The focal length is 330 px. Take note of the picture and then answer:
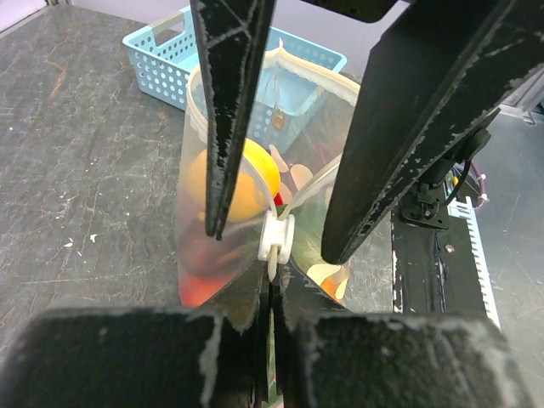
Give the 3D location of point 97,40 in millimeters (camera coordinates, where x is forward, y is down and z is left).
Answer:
(618, -307, 339)

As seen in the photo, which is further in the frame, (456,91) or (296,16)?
(296,16)

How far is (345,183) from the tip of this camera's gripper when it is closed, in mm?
65

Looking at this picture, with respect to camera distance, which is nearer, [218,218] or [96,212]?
[218,218]

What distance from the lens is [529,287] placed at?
420mm

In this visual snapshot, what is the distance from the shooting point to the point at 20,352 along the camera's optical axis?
1.25 inches

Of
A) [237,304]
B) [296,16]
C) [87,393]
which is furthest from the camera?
[296,16]

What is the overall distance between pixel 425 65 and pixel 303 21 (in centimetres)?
69.0

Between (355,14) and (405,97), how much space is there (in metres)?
0.053

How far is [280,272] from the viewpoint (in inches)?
4.16

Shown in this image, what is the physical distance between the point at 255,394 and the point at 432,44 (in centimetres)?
7.8

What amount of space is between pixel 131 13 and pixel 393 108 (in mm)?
816

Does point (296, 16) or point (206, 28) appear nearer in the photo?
point (206, 28)

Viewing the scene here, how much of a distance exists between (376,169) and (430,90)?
21 millimetres

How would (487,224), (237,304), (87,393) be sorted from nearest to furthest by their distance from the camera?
(87,393)
(237,304)
(487,224)

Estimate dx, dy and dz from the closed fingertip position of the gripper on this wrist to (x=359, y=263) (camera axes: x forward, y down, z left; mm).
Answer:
(256, 55, -103)

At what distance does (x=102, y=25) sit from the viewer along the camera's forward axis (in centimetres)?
65.5

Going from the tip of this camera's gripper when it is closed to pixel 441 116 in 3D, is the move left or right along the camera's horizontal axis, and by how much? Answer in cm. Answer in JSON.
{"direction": "right", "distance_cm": 3.4}

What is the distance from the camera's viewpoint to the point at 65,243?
0.362m

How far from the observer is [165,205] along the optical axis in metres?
0.414

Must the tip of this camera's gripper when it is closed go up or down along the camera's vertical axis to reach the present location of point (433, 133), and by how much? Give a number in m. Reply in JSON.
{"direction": "up", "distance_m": 0.033}

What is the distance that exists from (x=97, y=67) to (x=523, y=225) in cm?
73.1

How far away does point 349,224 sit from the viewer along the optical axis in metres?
0.087

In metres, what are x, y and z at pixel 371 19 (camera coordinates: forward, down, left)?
(0.108, -0.061, -0.031)

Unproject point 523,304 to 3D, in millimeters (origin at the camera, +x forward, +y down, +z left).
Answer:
(403, 125, -302)

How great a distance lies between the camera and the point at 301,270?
0.107m

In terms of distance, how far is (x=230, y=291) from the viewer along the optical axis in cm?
9.1
